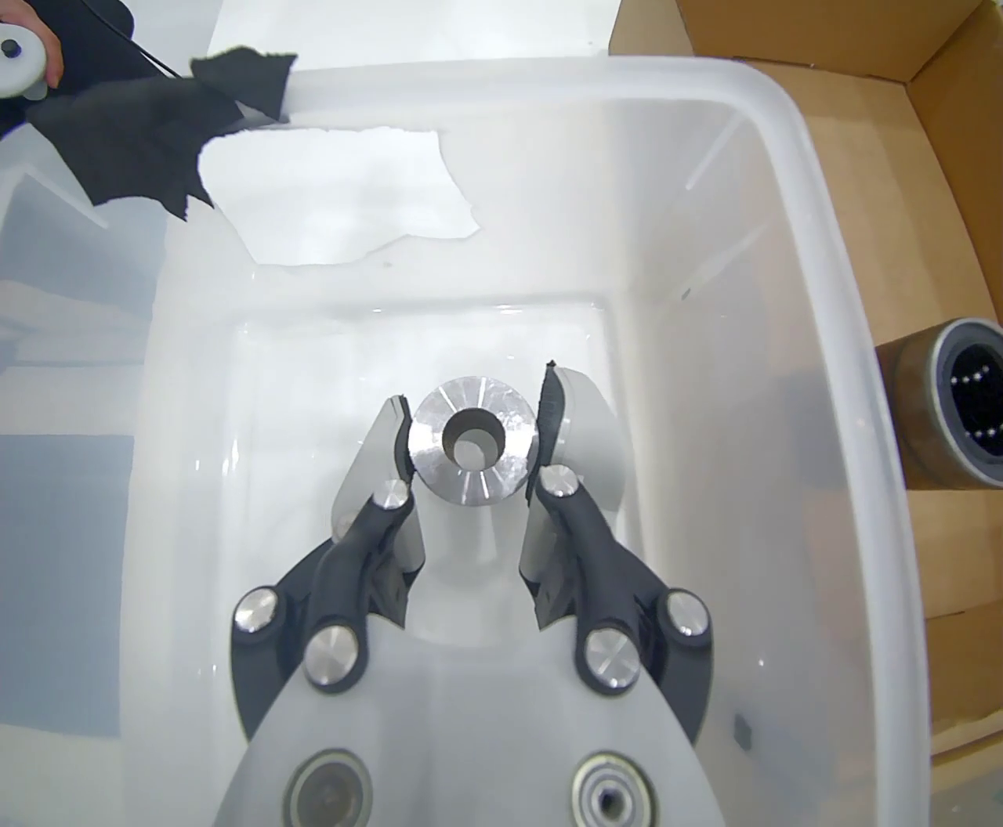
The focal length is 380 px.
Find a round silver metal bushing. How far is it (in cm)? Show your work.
Pixel: (509, 462)
Edge pixels: (473, 376), (473, 506)
Span in pixels = 506 - 376 = 130 px
Physical span ~ 3.8 cm
Depth = focal length * physical span / span in pixels = 380 * 3.8 / 130 = 11.1 cm
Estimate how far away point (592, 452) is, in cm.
10.0
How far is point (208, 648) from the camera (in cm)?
14.1
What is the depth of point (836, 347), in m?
0.068
